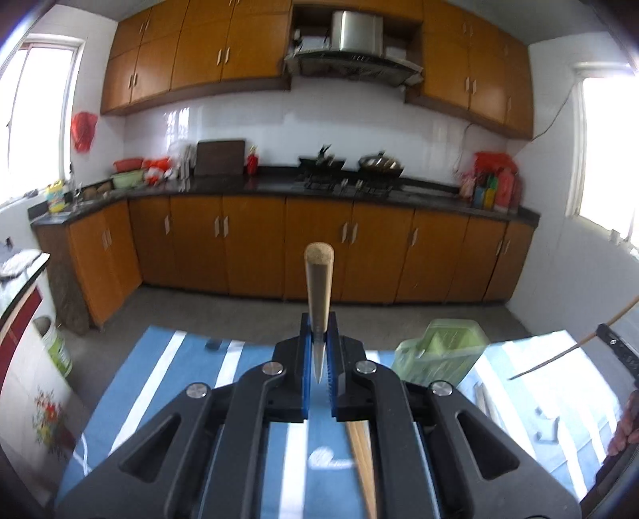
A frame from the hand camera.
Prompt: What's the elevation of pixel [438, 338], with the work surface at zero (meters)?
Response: Approx. 0.122 m.

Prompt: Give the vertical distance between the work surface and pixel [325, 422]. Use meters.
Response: Approx. 0.000 m.

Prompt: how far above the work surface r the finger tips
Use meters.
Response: Approx. 0.276 m.

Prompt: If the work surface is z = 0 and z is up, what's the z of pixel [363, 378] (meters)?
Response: Approx. 0.298 m.

